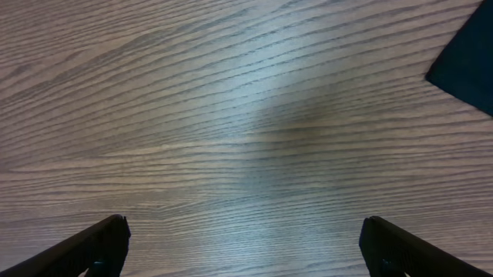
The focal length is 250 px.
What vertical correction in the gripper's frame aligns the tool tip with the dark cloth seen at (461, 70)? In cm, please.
3.4 centimetres up

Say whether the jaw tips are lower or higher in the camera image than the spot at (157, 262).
higher

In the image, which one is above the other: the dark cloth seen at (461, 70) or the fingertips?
the dark cloth seen at (461, 70)

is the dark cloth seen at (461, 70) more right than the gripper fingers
yes

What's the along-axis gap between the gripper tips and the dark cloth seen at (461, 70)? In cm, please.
15.5 centimetres

